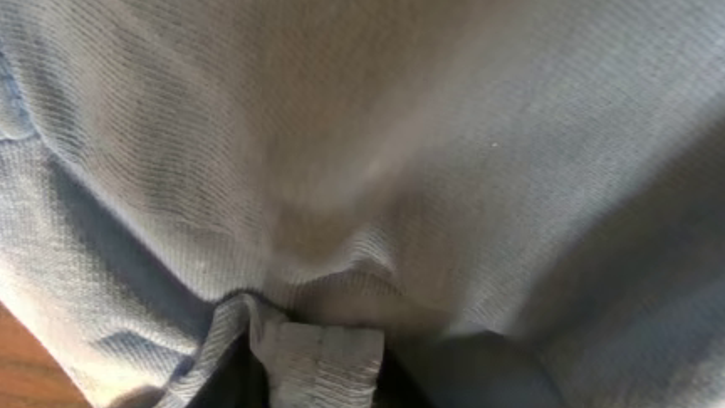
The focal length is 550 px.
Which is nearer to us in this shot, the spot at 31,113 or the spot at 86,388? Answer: The spot at 31,113
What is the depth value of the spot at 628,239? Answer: 7.9 cm
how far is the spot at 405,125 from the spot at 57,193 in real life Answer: 5.3 cm
